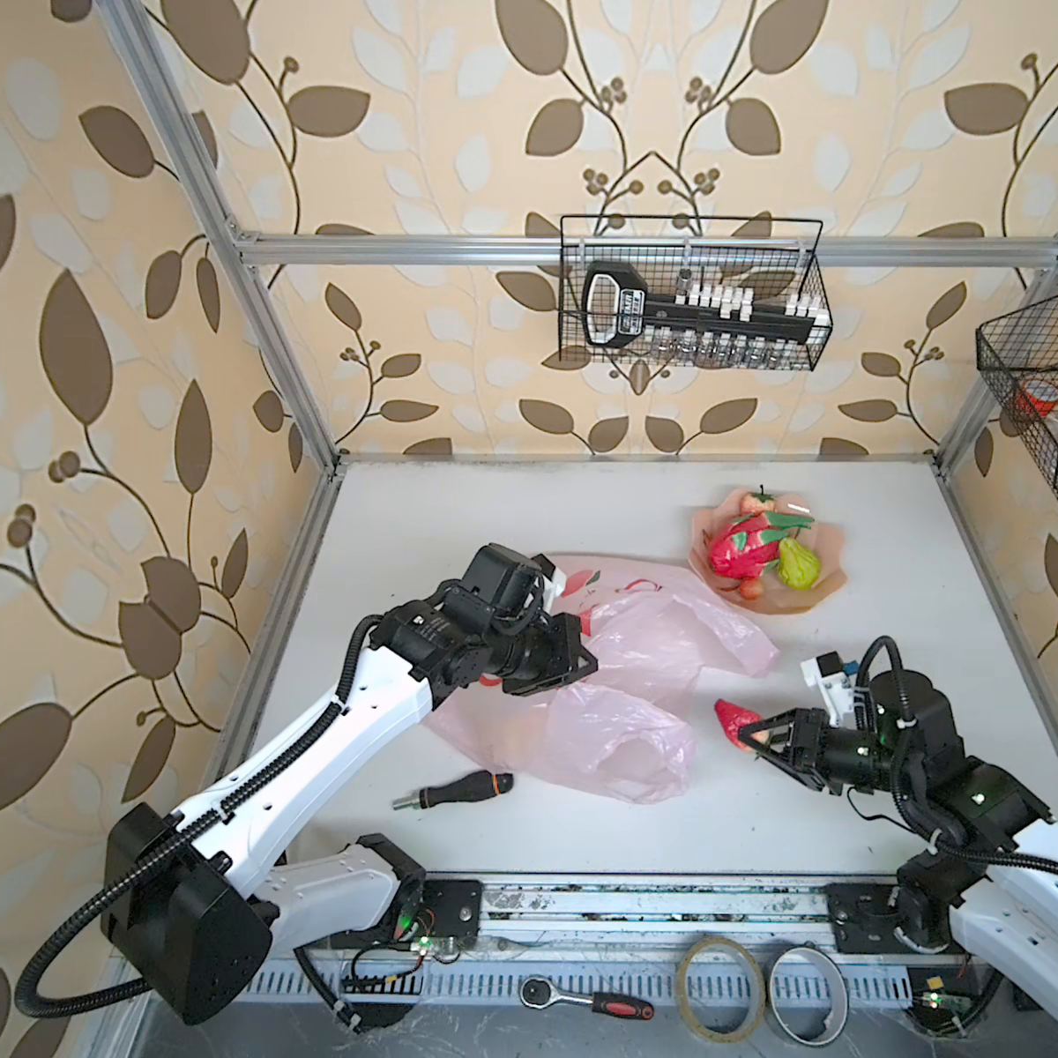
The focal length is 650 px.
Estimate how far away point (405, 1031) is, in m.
0.692
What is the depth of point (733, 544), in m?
0.980
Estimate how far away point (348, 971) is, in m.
0.726
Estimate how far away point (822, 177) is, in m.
0.870
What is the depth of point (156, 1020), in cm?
70.2
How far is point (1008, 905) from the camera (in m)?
0.613
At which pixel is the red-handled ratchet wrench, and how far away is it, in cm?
(540, 993), 69.7 cm
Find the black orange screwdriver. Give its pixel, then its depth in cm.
(479, 786), 83.0 cm
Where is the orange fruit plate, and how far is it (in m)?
(706, 519), 1.082 m
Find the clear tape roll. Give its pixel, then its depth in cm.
(755, 1010), 68.0 cm
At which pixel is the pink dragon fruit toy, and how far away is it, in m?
(747, 547), 0.978 m
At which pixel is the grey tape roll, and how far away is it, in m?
(835, 1016), 0.692 m
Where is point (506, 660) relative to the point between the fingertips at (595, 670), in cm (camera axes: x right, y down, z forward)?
-8.6, -3.8, -12.8
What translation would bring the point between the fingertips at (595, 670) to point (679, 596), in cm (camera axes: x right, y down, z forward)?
10.9, -7.6, 9.0
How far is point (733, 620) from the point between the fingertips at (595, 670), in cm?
20.6
